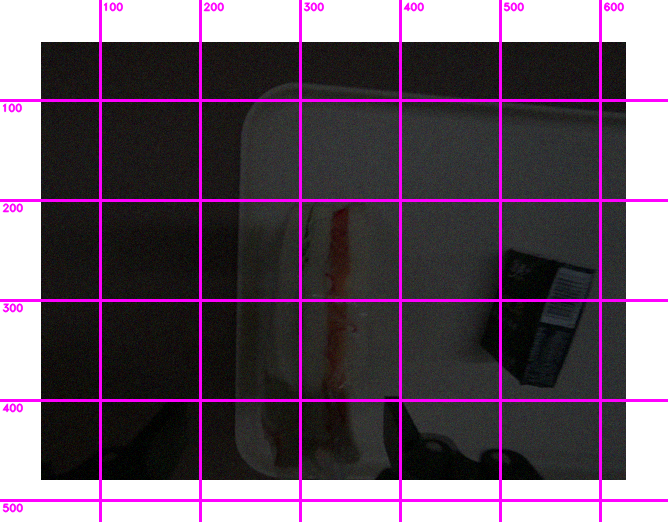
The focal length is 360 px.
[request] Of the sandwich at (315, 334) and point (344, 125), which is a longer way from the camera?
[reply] Point (344, 125)
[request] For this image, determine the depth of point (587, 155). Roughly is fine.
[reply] 0.24 metres
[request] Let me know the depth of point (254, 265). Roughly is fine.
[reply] 0.24 metres
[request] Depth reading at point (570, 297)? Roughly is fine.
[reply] 0.20 metres
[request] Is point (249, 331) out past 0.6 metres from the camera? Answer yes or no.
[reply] No
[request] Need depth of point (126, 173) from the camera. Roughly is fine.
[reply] 0.23 metres
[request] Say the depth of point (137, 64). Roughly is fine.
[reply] 0.22 metres
